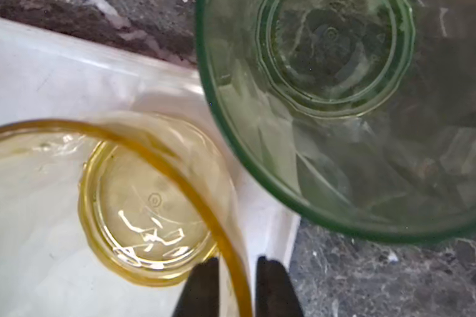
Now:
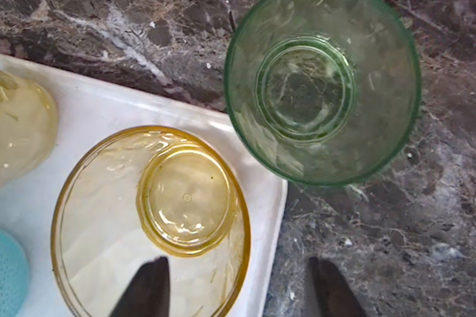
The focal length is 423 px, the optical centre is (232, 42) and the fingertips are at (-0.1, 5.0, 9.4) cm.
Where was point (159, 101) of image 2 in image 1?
[109, 54]
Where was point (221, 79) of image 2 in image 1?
[203, 19]
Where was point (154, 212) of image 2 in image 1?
[109, 218]
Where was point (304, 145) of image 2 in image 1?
[331, 120]
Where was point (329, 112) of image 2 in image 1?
[370, 69]
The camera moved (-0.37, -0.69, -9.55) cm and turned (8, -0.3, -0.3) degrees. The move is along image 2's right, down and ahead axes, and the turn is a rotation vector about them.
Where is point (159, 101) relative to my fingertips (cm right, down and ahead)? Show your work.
Match in image 1: (109, 54)
Lens distortion: small
Corrected for the turn = (109, 54) rotated by (-8, 0.3, 0.3) degrees = (110, 113)
Disparity in x = 110 - 159 = -49 px
Pixels from centre = 110 - 232 = -122 px
Depth = (focal length × move right - pixels from centre × move ahead) / disparity = (423 × (-0.37) - (-122) × (-9.55)) / (-49) = (-156.51 - 1165.1) / (-49) = -1321.61 / (-49) = 27.0 cm
Right of the camera ≈ -4.7 cm
Down from the camera ≈ 3.5 cm
Offset = (right, down, depth) - fingertips = (-4.7, 3.5, 27.0) - (-0.1, 5.0, 9.4) = (-4.6, -1.5, 17.6) cm
Between the fingers? no
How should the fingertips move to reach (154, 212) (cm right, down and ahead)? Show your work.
Match in image 1: (109, 218)
Lens distortion: small
Corrected for the turn = (109, 218) rotated by (-8, 0.3, 0.3) degrees = (101, 291)
Disparity in y = 291 - 212 = 79 px
Pixels from centre = 291 - 42 = 249 px
Depth = (focal length × move down - pixels from centre × move ahead) / disparity = (423 × (-0.69) - 249 × (-9.55)) / 79 = (-291.87 - (-2377.95)) / 79 = 2086.08 / 79 = 26.4 cm
Right of the camera ≈ -4.9 cm
Down from the camera ≈ 9.9 cm
Offset = (right, down, depth) - fingertips = (-4.9, 9.9, 26.4) - (-0.1, 5.0, 9.4) = (-4.8, 4.9, 17.0) cm
Between the fingers? no
